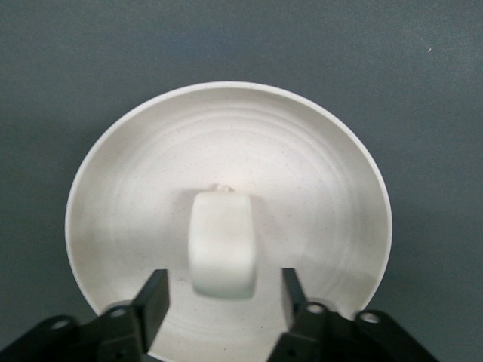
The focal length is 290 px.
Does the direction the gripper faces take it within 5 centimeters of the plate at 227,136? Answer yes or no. no
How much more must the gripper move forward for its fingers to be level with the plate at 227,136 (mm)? I'd say 22 millimeters.
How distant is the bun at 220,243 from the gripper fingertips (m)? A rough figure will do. Close to 0.03 meters.
